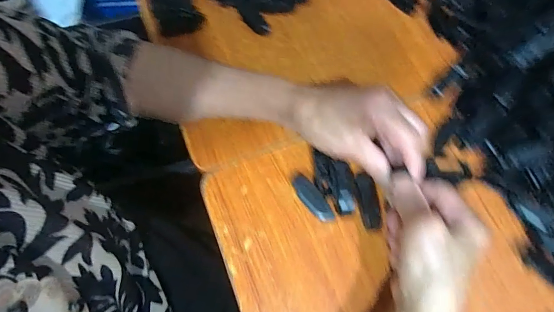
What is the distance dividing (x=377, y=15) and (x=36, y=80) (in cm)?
37.1

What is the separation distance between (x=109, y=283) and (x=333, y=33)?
356mm

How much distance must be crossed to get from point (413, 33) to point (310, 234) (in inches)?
10.91

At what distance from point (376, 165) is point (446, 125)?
0.116 metres

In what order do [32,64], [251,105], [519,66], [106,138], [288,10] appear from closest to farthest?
[32,64] → [251,105] → [519,66] → [288,10] → [106,138]

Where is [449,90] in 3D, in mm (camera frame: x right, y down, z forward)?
(195, -74, 373)

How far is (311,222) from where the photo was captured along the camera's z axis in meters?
0.320

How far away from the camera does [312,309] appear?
299 mm

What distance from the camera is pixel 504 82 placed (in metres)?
0.350

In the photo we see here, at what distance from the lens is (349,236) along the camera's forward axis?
318mm

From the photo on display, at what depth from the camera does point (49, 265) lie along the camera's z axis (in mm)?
226

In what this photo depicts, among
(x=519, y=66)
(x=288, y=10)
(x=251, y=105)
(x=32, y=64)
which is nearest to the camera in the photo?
(x=32, y=64)

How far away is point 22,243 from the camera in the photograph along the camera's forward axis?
0.212 meters

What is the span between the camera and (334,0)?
42.8cm

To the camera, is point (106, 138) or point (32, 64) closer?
point (32, 64)

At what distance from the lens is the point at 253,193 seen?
0.331 metres

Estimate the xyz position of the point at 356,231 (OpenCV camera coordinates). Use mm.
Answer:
(77, 73, 319)

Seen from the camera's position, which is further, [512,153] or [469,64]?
[469,64]

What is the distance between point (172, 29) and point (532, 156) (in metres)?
0.413

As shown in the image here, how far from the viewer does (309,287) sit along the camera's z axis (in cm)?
30.5

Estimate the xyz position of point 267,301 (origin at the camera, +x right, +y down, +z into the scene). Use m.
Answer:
(-0.008, 0.132, 0.299)

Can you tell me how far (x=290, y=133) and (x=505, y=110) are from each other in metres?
0.219
